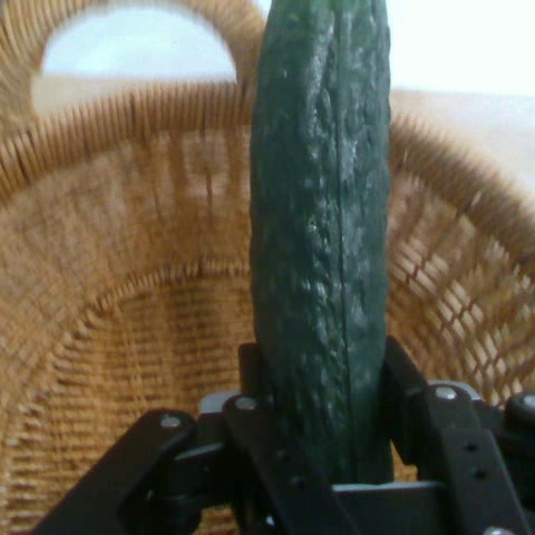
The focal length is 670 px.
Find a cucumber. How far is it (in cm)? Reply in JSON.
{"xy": [321, 256], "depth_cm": 14.6}
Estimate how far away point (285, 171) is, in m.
0.147
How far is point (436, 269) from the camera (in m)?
0.250
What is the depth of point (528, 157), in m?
0.315
